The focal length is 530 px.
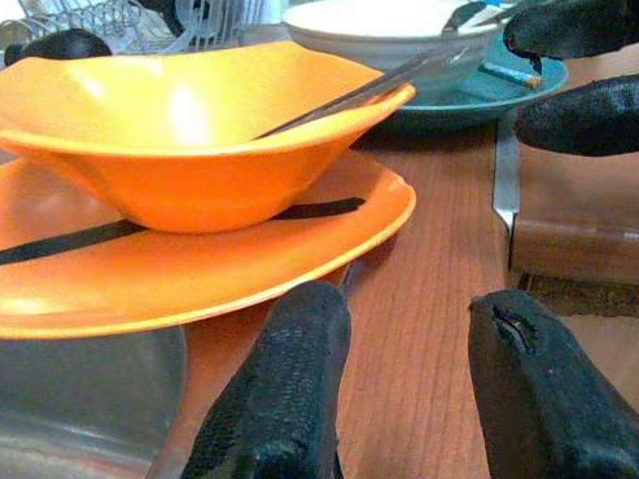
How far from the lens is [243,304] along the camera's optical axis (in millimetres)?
166

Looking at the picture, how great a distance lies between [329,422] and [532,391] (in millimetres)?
27

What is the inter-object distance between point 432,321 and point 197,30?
441 mm

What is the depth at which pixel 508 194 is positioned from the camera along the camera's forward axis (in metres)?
0.270

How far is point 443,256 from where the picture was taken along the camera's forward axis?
22.2 centimetres

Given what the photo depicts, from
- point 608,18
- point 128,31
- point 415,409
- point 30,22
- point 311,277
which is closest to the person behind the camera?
point 415,409

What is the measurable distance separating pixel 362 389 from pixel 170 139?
19.0 centimetres

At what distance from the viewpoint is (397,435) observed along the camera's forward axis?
147 millimetres

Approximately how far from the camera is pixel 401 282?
208 mm

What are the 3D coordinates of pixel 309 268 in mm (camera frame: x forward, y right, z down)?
(181, -3, 10)

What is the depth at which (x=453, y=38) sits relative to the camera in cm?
30.9

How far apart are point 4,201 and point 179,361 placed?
13.3 cm

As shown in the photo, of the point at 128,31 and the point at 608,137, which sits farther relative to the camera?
the point at 128,31

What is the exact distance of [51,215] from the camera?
24.7cm

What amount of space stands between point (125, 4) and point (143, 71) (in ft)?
1.099

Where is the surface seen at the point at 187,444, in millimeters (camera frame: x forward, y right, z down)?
(150, -38, 59)

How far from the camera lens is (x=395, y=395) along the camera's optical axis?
0.159 metres

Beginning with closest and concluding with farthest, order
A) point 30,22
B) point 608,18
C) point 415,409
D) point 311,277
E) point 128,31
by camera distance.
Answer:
point 415,409 → point 311,277 → point 608,18 → point 30,22 → point 128,31

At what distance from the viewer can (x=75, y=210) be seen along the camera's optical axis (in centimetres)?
25.2

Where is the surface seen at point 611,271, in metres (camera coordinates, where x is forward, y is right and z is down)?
(0.255, 0.149, 0.016)

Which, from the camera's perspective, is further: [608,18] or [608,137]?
[608,18]

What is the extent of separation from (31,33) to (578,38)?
0.457 metres

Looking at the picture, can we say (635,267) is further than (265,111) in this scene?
No
